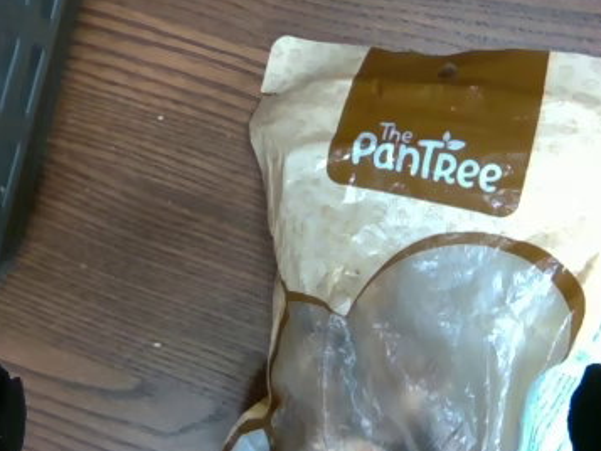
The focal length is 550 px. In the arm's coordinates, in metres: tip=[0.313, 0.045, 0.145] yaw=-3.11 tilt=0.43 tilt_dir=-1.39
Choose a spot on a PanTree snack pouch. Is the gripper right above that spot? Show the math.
PanTree snack pouch: pixel (445, 234)
Where the gripper would land: (294, 282)
Gap right in the picture: about 0.054 m
Gap up in the picture: about 0.019 m
Picture right, in the arm's axes = (cos(yaw), sin(yaw)) = (cos(-3.11), sin(-3.11)) = (-1.000, -0.032)
Picture up, in the arm's axes = (-sin(yaw), cos(yaw)) = (0.032, -1.000)
Move = gap right * picture right + gap up * picture up = 0.054 * (-1.000, -0.032) + 0.019 * (0.032, -1.000) = (-0.053, -0.021) m
Goal = tip + move = (0.313, 0.045) + (-0.053, -0.021) = (0.260, 0.024) m
Length of the move = sqrt((-0.053)^2 + (-0.021)^2) = 0.057 m
Lined up (within 0.02 m)? 0.057 >= 0.02, so no
